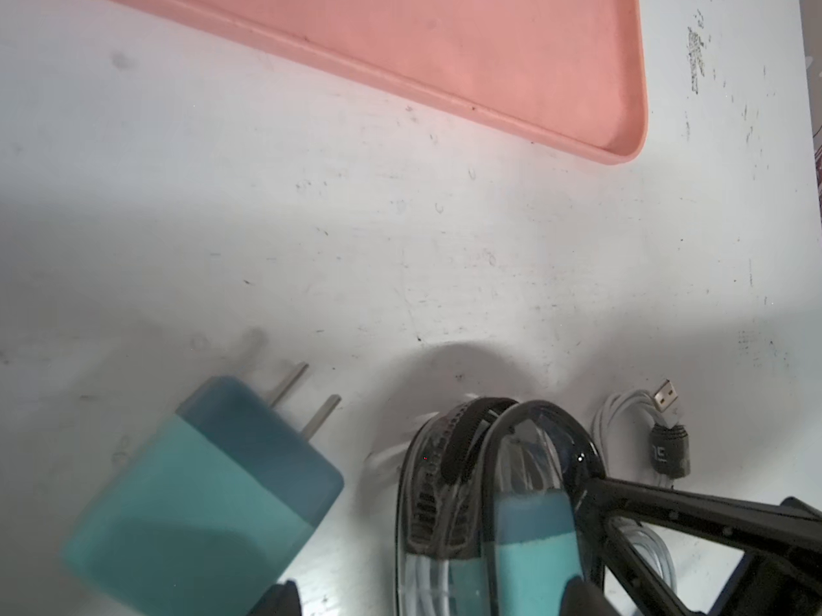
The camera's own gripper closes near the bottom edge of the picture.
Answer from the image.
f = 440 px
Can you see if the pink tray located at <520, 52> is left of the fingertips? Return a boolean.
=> False
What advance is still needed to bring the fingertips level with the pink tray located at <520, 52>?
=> Approximately 17.1 centimeters
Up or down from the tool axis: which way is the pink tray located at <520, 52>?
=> Up
